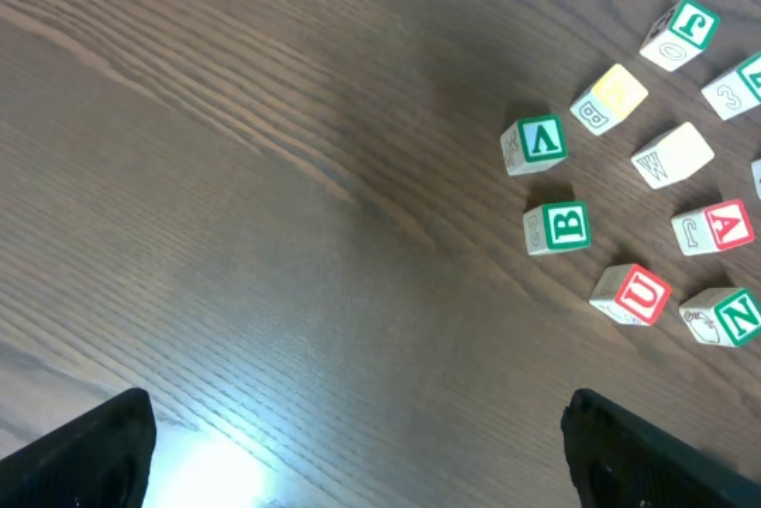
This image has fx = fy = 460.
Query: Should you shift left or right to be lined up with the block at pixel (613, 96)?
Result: right
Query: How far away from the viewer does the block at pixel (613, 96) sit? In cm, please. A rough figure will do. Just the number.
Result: 31
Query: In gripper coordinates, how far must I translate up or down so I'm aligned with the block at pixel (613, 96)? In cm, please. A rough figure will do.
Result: up by 3
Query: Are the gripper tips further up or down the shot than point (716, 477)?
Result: up
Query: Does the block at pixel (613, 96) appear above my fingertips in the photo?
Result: yes
